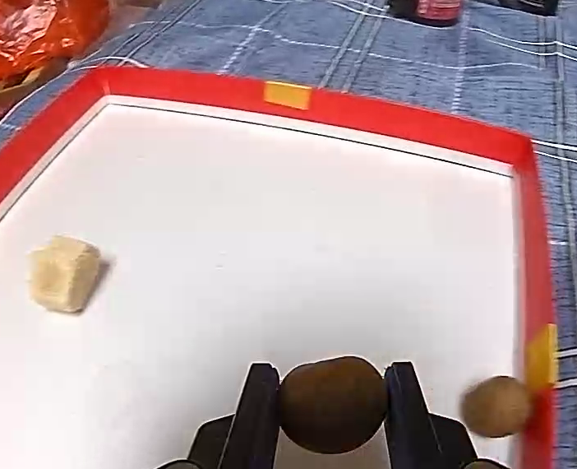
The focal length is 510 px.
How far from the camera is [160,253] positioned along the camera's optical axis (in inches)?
8.64

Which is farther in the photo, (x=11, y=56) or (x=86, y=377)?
(x=11, y=56)

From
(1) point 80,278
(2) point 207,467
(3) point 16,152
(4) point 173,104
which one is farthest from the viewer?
(4) point 173,104

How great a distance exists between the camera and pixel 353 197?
9.54 inches

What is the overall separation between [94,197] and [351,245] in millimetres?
131

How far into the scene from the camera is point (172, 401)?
17.1 cm

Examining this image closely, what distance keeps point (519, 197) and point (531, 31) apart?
0.223 metres

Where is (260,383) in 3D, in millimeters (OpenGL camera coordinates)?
(-7, -33, -110)

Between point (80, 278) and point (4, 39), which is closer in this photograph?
point (80, 278)

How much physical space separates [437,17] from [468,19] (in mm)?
30

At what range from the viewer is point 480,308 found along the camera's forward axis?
19.7 centimetres

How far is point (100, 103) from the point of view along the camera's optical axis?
301 millimetres

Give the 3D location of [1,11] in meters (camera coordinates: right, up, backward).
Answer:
(-0.491, 0.373, -0.699)

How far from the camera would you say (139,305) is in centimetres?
20.0

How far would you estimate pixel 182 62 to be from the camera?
1.103 feet

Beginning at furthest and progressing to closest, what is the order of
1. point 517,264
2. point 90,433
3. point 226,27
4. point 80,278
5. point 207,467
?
1. point 226,27
2. point 517,264
3. point 80,278
4. point 90,433
5. point 207,467

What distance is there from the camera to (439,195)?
0.244 meters

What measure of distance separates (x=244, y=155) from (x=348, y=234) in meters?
0.077

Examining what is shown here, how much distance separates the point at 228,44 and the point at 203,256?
199 millimetres

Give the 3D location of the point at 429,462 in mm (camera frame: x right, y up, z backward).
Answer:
(24, -40, -80)

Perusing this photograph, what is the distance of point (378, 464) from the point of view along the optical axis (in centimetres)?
15.5

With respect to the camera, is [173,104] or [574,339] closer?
[574,339]

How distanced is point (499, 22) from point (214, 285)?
1.109 feet
